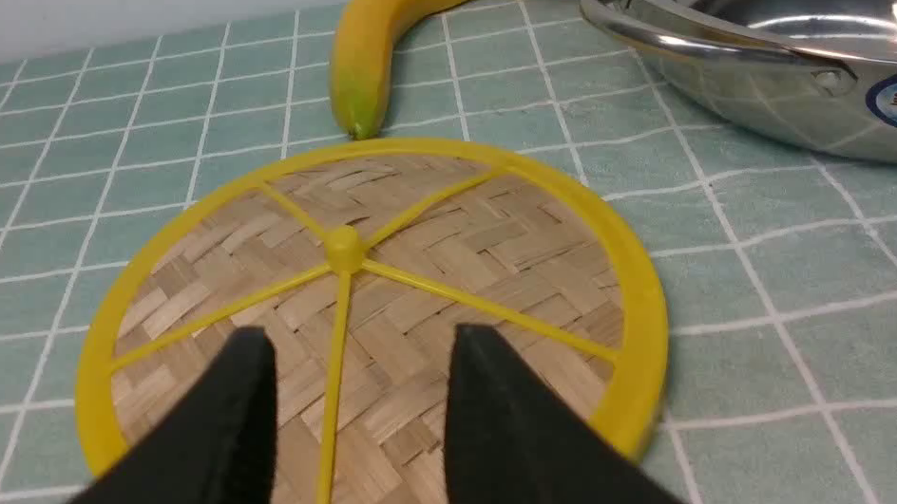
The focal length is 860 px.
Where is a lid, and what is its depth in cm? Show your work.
Location: (491, 251)
Opposite edges: (92, 321), (668, 321)
Apparent span = 668 - 92 = 576 px
Actual span ~ 21.7 cm
Distance from the camera = focal length * actual span / apparent span = 860 * 21.7 / 576 = 32.4 cm
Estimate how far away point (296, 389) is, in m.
0.281
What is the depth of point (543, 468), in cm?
7.9
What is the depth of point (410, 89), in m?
0.465
